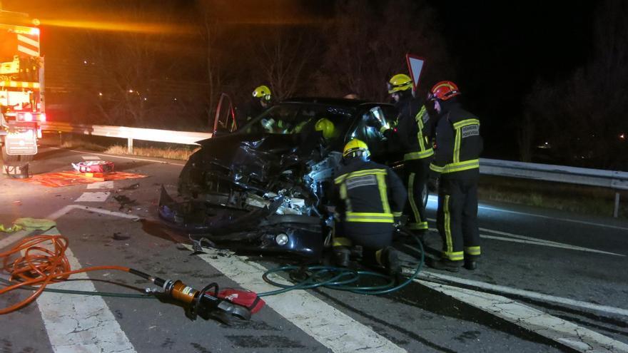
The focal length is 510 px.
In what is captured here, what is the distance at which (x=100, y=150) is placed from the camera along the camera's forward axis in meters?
15.7

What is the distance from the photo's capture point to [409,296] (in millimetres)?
4371

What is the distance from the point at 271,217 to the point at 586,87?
17.8 meters

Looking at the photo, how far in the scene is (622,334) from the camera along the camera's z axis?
373 centimetres

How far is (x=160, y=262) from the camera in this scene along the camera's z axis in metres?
5.02

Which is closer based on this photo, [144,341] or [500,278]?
[144,341]

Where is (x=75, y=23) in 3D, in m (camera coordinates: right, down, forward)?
(-10.55, -6.75, 22.58)

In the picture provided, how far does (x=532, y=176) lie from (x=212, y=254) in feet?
23.4

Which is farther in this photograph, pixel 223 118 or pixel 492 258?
pixel 223 118

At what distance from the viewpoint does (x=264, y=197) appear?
521cm

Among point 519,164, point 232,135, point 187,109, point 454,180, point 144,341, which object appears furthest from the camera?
point 187,109

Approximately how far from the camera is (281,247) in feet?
16.0

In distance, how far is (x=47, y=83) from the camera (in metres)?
27.7

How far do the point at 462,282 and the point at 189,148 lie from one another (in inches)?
523

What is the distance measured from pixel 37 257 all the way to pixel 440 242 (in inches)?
171

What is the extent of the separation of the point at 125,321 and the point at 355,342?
165 cm

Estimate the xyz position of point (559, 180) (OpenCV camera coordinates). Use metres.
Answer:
(4.68, 0.08, 9.72)

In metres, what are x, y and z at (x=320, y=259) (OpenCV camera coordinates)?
(0.06, 0.82, 5.04)

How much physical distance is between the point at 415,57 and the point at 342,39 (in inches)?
331

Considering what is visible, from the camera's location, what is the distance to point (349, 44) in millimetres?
16688

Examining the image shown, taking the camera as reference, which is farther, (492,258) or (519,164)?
(519,164)

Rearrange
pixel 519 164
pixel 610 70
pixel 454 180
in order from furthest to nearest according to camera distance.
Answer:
pixel 610 70, pixel 519 164, pixel 454 180

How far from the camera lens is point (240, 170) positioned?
5.30 m
